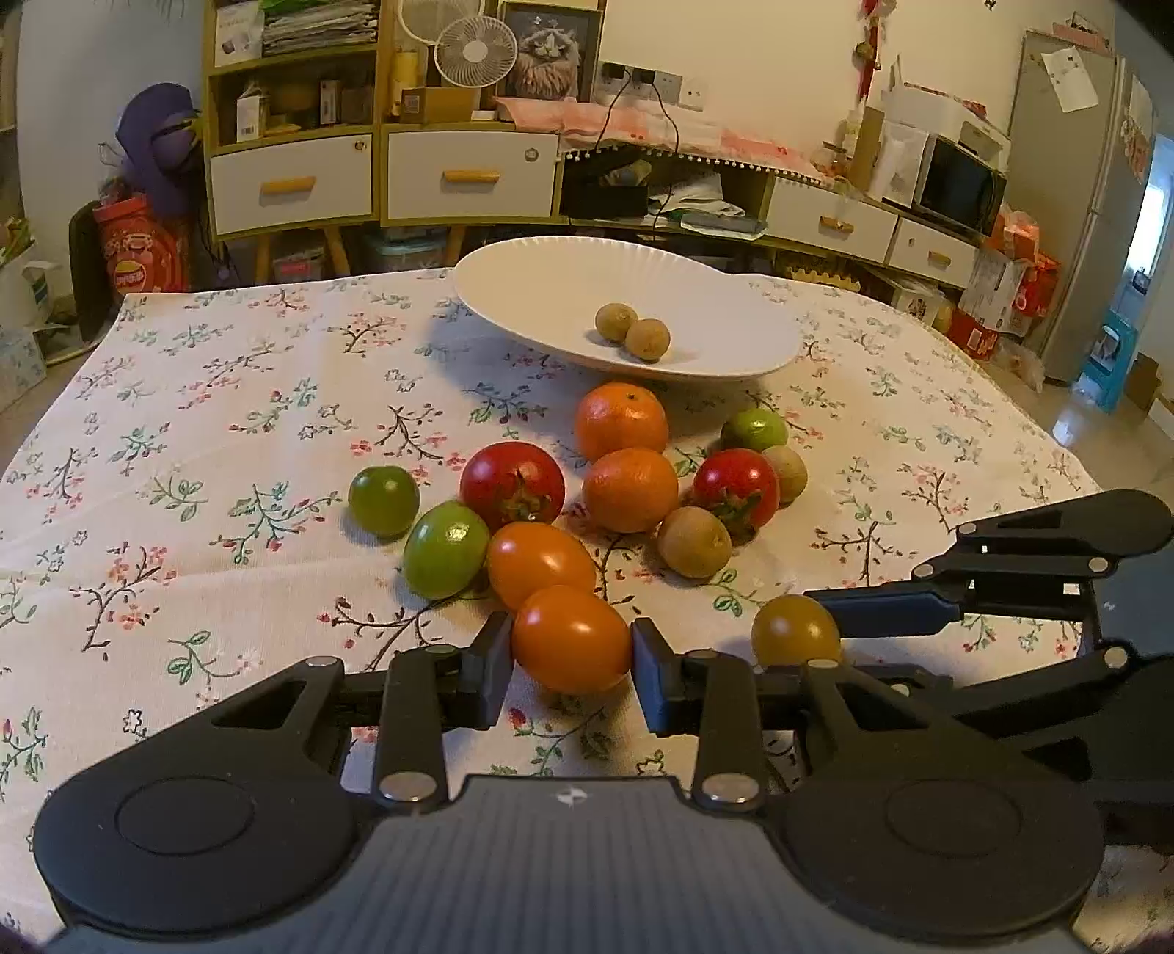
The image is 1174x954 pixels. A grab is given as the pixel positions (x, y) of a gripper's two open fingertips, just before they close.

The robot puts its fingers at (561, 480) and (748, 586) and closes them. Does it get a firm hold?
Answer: No

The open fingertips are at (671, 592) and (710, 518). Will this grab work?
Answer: Yes

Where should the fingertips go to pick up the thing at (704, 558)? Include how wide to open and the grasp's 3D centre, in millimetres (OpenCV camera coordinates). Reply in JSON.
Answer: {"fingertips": [[627, 562], [683, 489]], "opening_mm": 51, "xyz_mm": [34, 8, 215]}

